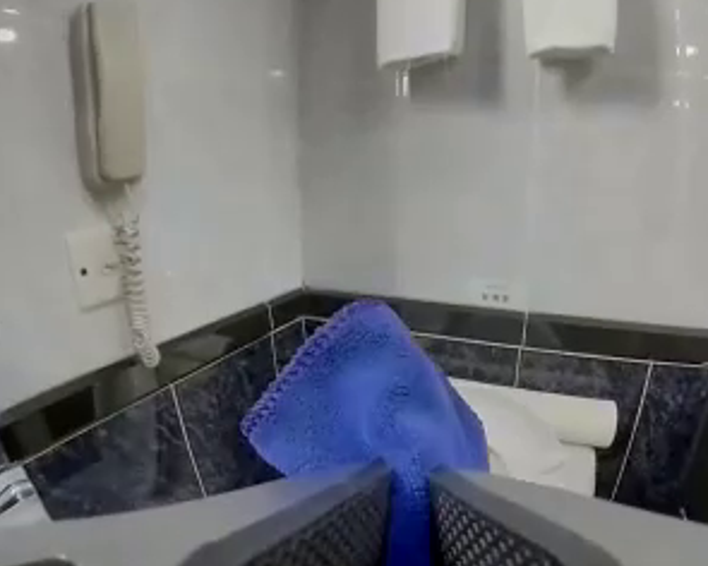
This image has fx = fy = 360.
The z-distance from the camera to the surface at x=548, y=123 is 0.482 m.
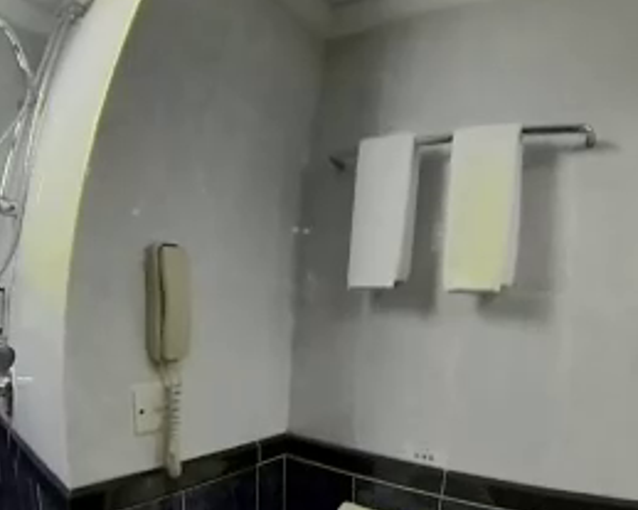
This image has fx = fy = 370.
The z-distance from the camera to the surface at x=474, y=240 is 0.680 m.
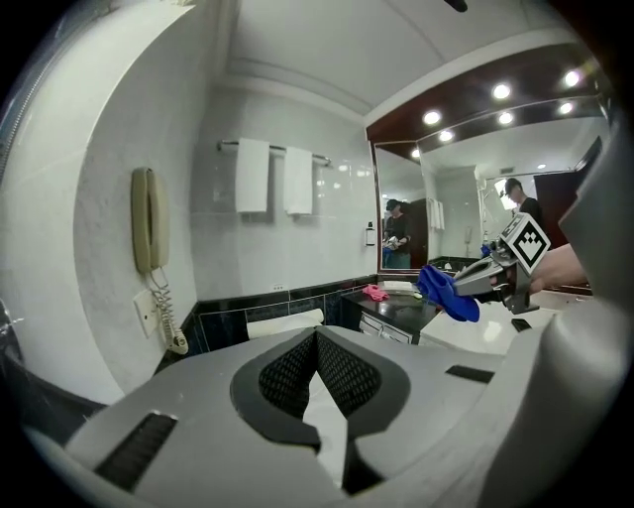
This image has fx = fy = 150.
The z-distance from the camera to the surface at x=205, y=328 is 0.595 m.
